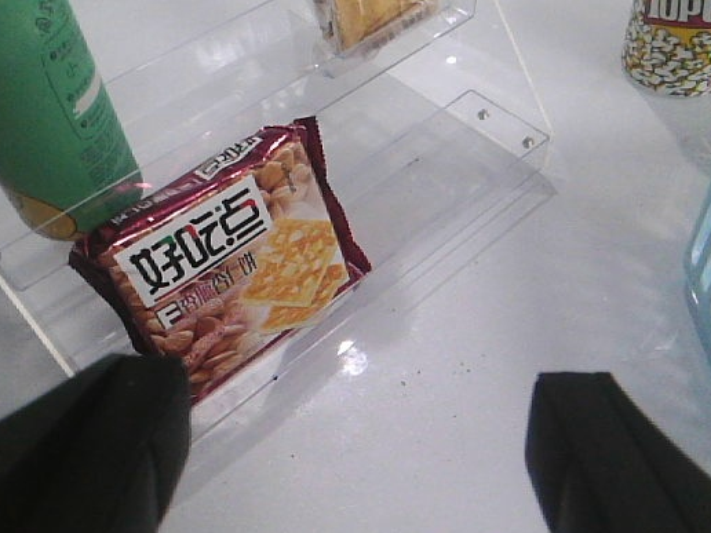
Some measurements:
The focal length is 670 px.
- Any idea how wide the dark red-brown snack wrapper seen at (234, 258) is?
- 13.5 cm
- Estimate the camera's range to the green plastic bottle seen at (11, 65).
- 27.6 cm
- Say the depth of the dark red-brown snack wrapper seen at (234, 258).
- 36.1 cm
